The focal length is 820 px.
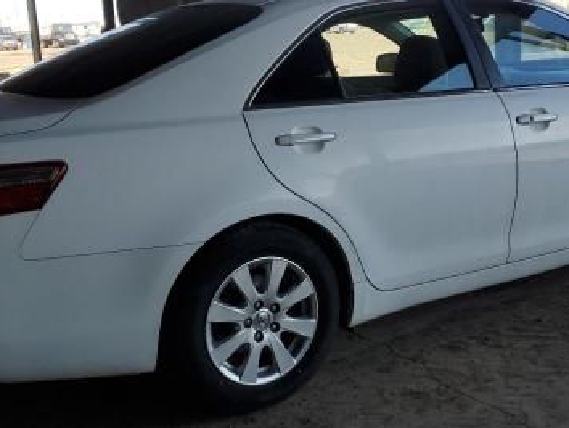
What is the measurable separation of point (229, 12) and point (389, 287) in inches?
48.4

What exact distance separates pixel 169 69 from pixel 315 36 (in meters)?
0.59

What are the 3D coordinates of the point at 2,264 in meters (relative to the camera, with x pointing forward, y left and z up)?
(2.43, 0.82, -0.15)

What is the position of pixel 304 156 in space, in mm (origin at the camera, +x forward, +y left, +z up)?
(2857, -71, 199)

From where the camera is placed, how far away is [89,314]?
2563 millimetres

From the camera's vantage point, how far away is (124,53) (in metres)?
3.10

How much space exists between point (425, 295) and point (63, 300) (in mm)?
1439

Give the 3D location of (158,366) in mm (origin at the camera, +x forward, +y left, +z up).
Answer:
(2780, 422, -509)

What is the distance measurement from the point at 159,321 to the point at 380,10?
5.01 feet

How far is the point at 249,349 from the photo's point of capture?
2.85 m

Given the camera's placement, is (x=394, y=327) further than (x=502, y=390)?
Yes

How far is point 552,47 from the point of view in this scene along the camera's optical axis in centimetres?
373

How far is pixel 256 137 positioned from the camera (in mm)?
2782

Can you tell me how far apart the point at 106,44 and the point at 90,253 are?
115 cm

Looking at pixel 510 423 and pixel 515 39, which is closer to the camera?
pixel 510 423

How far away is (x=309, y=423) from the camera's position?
2850mm

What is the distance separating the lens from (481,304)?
3889mm

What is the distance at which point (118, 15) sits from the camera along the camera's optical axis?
63.3 ft

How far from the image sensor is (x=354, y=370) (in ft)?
10.7

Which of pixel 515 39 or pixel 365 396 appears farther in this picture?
pixel 515 39

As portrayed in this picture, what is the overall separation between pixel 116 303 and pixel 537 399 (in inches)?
59.8
